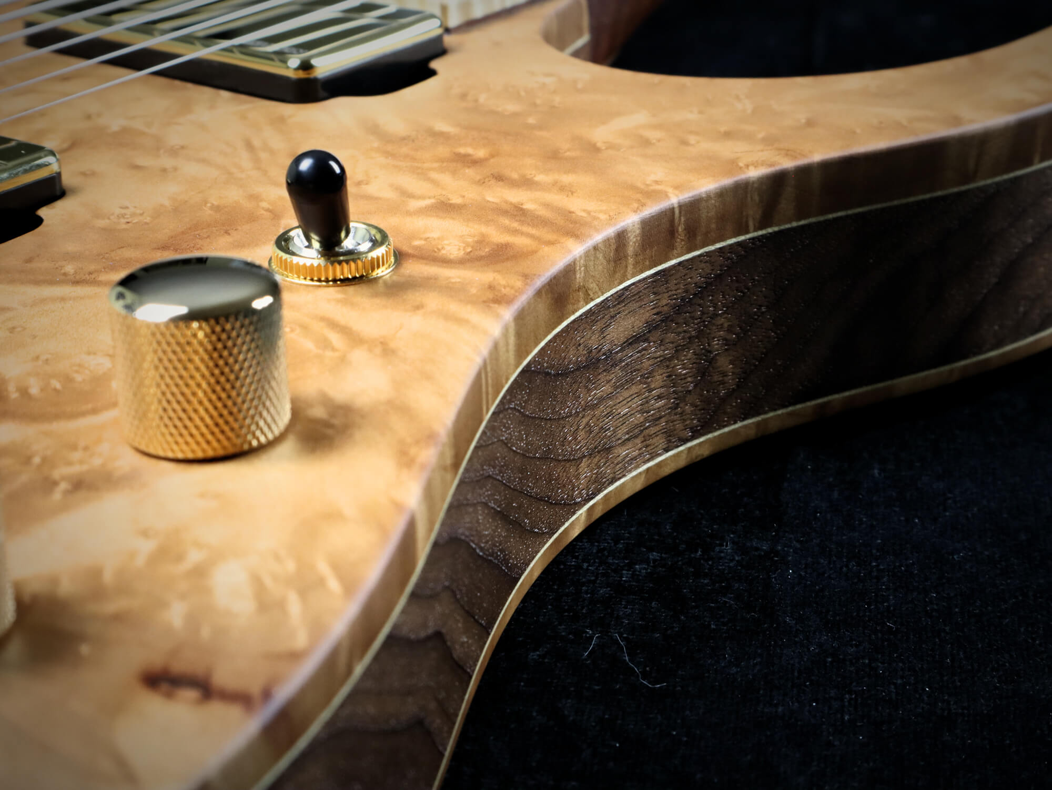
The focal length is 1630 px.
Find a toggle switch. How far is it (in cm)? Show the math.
Position in the image: (327, 228)
Edges: (297, 155), (349, 282)
Apparent size = √((349 − 297)² + (282 − 155)²) = 137 px
Real size ≈ 1.8 cm
Distance from the camera = focal length × real size ÷ apparent size = 1630 × 1.8 ÷ 137 = 21.4 cm
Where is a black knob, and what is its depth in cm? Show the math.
Position in the image: (319, 198)
Edges: (309, 150), (330, 248)
Apparent size = √((330 − 309)² + (248 − 150)²) = 100 px
Real size ≈ 1.3 cm
Distance from the camera = focal length × real size ÷ apparent size = 1630 × 1.3 ÷ 100 = 21.2 cm
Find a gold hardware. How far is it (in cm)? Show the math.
Position in the image: (200, 357)
Edges: (189, 256), (210, 456)
Apparent size = √((210 − 189)² + (456 − 256)²) = 201 px
Real size ≈ 2.1 cm
Distance from the camera = focal length × real size ÷ apparent size = 1630 × 2.1 ÷ 201 = 17.0 cm
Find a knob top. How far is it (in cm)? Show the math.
Position in the image: (193, 289)
Edges: (109, 295), (277, 285)
Apparent size = √((277 − 109)² + (295 − 285)²) = 168 px
Real size ≈ 1.8 cm
Distance from the camera = focal length × real size ÷ apparent size = 1630 × 1.8 ÷ 168 = 17.5 cm
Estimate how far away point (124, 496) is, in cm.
17.3
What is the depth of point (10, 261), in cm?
22.2
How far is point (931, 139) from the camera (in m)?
0.27
